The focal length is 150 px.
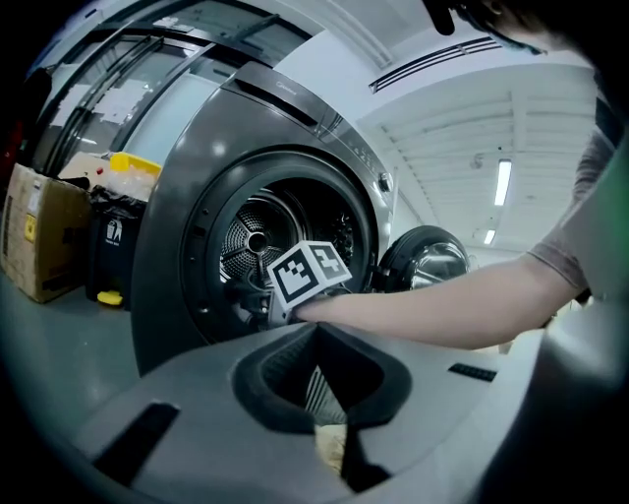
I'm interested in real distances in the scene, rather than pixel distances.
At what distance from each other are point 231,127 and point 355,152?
281mm

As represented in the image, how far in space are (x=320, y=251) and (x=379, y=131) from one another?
2.52 meters

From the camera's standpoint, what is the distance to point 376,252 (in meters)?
0.44

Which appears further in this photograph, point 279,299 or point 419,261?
point 419,261

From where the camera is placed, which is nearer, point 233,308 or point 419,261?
point 233,308

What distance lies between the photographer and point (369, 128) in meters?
1.61

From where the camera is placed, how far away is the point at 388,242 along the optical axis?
47.8 cm

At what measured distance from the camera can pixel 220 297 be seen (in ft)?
0.68

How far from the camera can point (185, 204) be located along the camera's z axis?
0.513 feet

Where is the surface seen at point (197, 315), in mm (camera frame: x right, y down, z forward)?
(-178, 100, 180)

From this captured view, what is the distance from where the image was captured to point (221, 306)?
20.8 centimetres

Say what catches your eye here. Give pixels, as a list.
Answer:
- black bin [114,246]

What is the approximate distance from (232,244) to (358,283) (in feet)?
1.80

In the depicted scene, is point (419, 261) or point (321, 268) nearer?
point (321, 268)

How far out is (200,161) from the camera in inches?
6.25

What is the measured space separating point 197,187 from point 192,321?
0.19 m

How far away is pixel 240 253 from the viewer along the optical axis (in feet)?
2.10

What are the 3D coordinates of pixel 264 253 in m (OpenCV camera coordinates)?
(-0.245, 0.017, 0.709)
